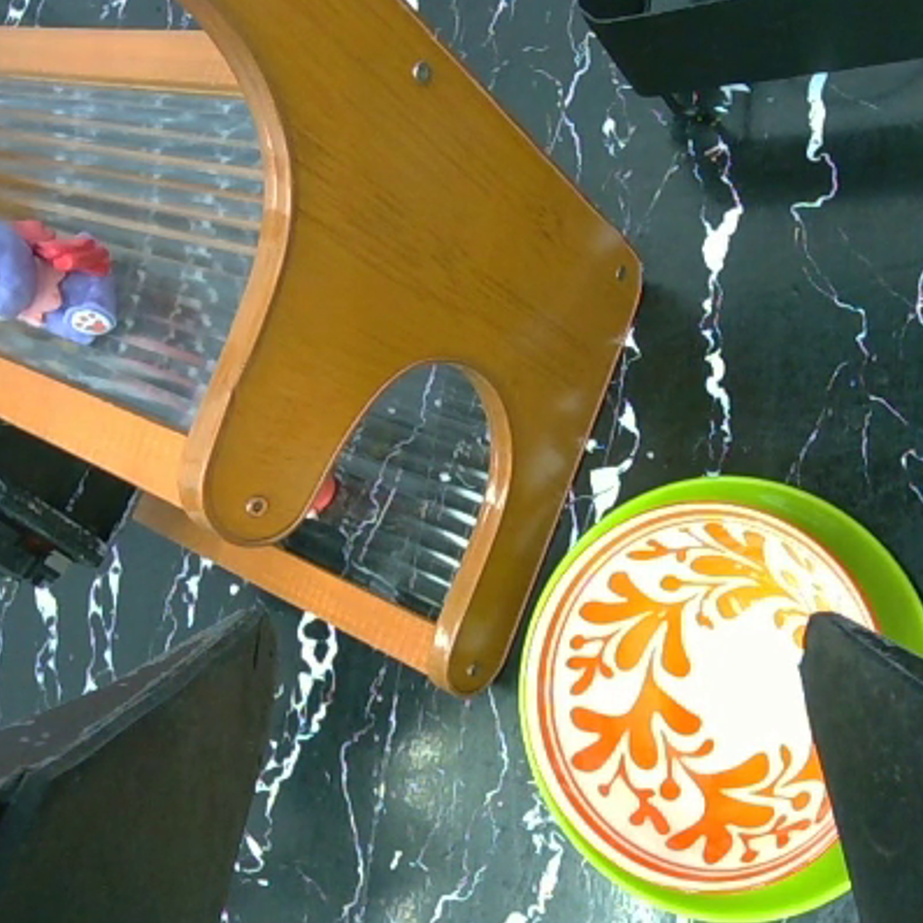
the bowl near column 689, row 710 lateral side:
right
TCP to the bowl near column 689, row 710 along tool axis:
6.9 centimeters
